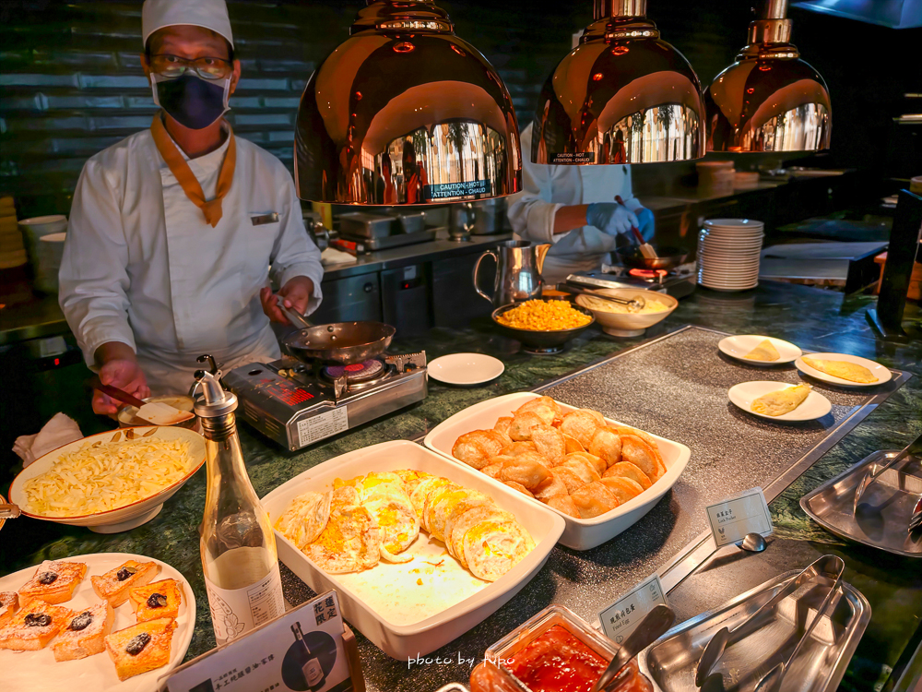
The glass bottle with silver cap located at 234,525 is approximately 6.7 centimetres in width.
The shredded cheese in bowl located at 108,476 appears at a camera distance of 103.2 centimetres.
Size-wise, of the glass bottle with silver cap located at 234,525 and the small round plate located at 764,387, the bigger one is the glass bottle with silver cap.
